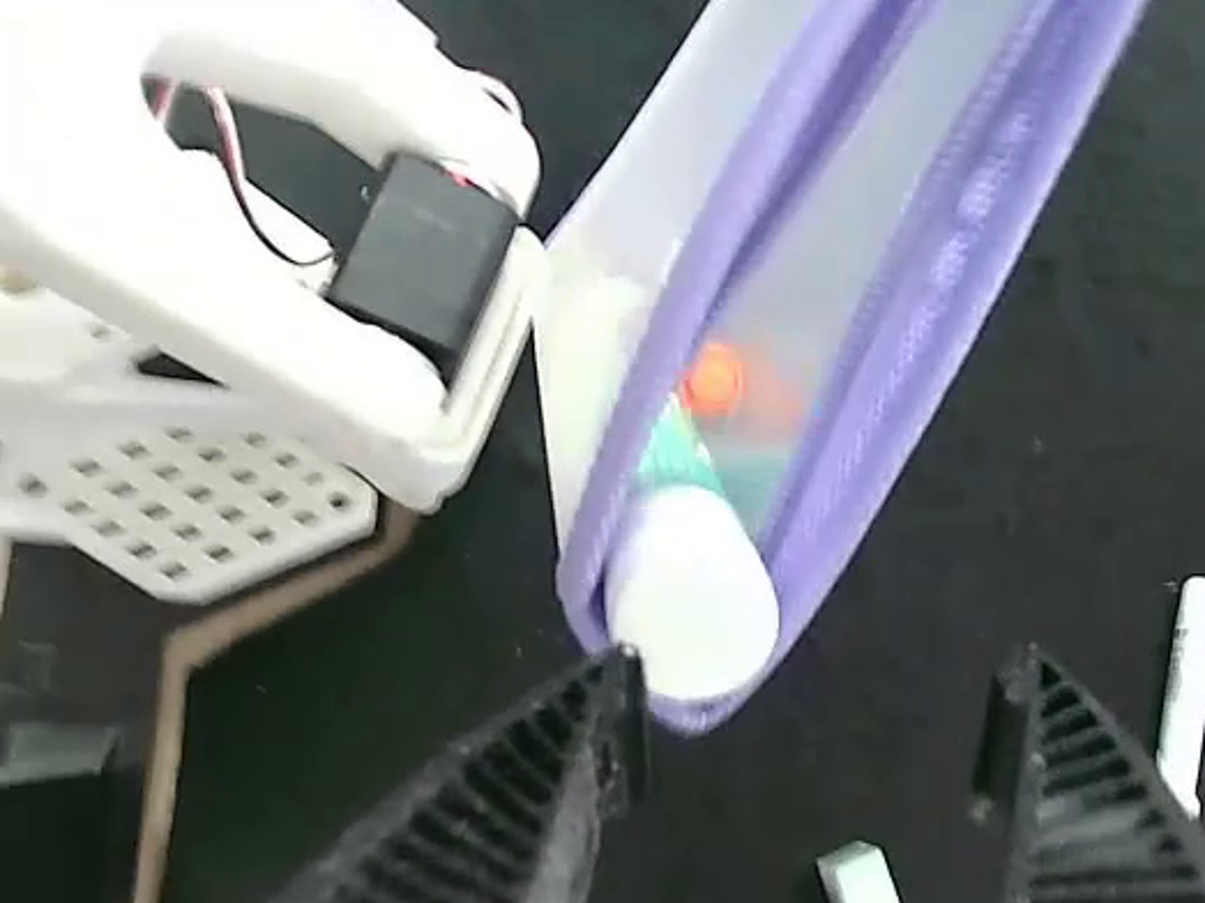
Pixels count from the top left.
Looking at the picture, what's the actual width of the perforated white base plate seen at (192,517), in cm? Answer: The perforated white base plate seen at (192,517): about 4.1 cm.
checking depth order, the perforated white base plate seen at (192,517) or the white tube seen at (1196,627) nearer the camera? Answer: The perforated white base plate, it seems.
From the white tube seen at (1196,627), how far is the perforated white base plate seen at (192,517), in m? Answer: About 0.324 m, straight-line.
